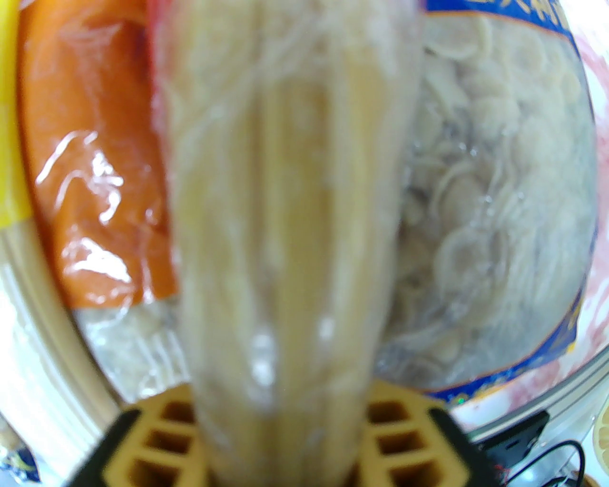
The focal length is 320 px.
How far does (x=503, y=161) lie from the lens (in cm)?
7.8

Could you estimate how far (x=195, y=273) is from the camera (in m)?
0.047

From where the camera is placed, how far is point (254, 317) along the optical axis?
45 millimetres

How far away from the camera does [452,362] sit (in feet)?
0.317

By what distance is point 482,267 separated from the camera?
0.288 ft

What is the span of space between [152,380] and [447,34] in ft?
0.482

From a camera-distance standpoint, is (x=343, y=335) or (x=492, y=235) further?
(x=492, y=235)

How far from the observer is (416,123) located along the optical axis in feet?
0.263

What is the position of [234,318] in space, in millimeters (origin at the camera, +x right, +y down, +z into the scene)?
(-8, 13, 46)

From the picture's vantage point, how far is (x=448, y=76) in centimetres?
7.4

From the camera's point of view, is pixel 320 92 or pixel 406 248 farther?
pixel 406 248

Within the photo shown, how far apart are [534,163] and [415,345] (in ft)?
0.244

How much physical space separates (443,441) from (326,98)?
0.067m

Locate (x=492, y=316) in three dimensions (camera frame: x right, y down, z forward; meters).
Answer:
(0.074, 0.031, 0.092)

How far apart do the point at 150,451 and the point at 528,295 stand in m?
0.127

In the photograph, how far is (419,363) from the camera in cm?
9.8

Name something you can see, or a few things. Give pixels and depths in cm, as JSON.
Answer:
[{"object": "red spaghetti pack", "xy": [285, 189], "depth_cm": 4.4}, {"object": "blue bag", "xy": [500, 189], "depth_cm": 8.1}, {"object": "orange bag", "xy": [94, 167], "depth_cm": 7.4}]

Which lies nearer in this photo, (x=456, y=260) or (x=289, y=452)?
(x=289, y=452)
